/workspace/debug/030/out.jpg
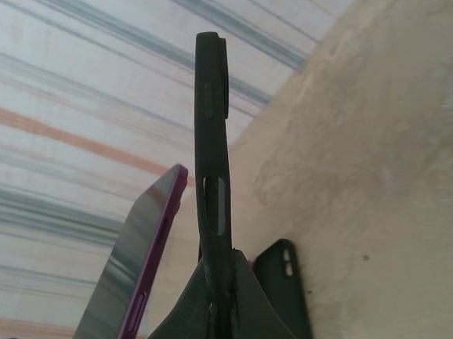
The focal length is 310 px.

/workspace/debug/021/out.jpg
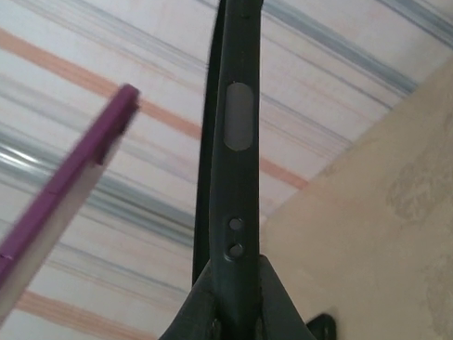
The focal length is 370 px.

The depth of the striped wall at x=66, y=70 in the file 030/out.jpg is 47.6 centimeters.
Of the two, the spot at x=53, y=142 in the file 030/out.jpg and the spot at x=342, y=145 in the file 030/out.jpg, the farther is the spot at x=53, y=142 in the file 030/out.jpg.
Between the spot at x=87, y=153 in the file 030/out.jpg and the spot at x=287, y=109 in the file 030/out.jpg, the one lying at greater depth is the spot at x=87, y=153 in the file 030/out.jpg.
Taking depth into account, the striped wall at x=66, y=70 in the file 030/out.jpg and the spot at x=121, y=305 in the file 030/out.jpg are 44.6 centimeters apart.
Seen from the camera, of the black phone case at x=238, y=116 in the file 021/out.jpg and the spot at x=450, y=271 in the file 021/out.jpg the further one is the spot at x=450, y=271 in the file 021/out.jpg.
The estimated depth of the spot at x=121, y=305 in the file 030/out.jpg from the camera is 14.6 centimeters.
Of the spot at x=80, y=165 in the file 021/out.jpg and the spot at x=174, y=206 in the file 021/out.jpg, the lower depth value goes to the spot at x=80, y=165 in the file 021/out.jpg.
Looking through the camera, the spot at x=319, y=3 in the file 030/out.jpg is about 40.0 centimeters away.
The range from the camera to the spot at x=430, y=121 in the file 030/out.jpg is 25.0 centimeters.
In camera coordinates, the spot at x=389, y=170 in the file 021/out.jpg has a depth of 46.0 centimeters.
